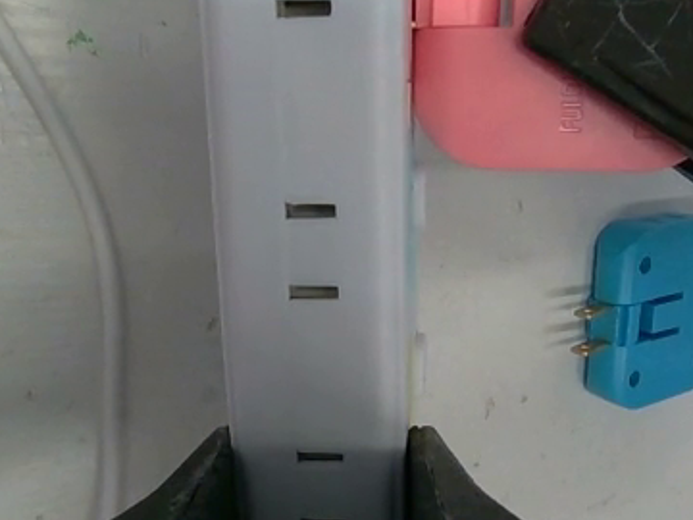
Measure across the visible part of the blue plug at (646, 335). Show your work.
Physical size ≈ 6.6 cm
Edge pixels: (637, 407), (663, 216)
Size in the image = sqrt((663 - 637)^2 + (407 - 216)^2) = 193 px
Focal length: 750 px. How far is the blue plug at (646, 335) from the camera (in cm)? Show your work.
Depth = focal length * physical size / size in the image = 750 * 6.6 / 193 = 25.6 cm
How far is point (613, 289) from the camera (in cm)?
24.5
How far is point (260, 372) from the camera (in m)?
0.120
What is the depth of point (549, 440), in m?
0.262
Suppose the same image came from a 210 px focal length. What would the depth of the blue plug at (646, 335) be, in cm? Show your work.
Depth = focal length * physical size / size in the image = 210 * 6.6 / 193 = 7.2 cm
